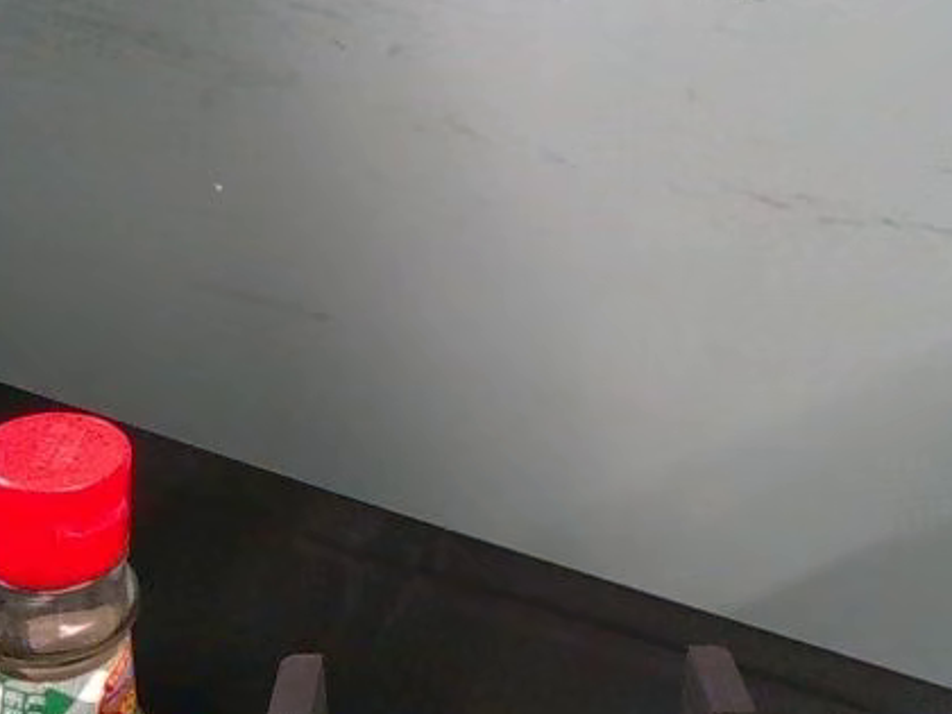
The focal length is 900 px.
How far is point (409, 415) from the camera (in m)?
0.783
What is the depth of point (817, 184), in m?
0.624
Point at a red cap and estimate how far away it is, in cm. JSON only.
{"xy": [48, 472], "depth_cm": 16.8}
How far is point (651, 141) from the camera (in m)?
0.642
